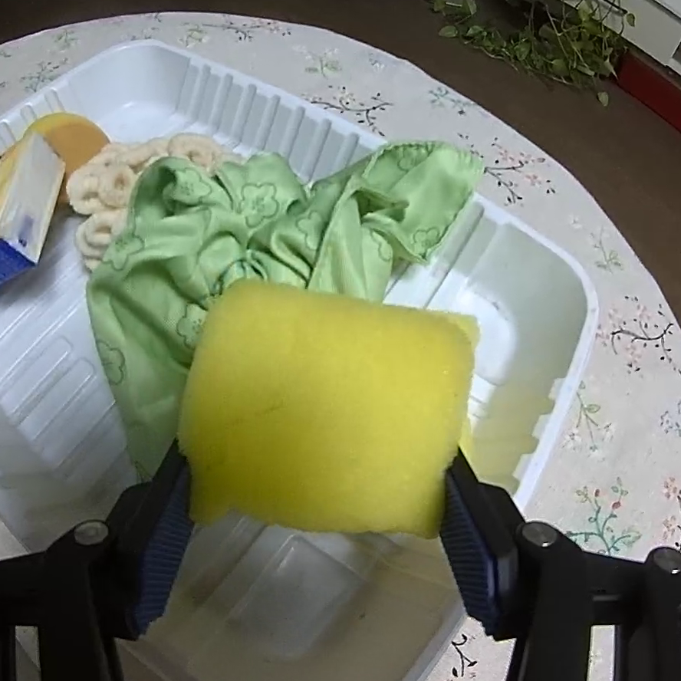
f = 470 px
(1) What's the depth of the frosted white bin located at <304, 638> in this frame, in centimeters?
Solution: 12.3
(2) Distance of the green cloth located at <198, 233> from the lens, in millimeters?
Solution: 121
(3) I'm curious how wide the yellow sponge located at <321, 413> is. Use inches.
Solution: 2.5
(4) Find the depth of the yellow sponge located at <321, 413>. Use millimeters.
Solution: 101
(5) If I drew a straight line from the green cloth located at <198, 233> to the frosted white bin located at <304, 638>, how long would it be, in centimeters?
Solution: 12.5
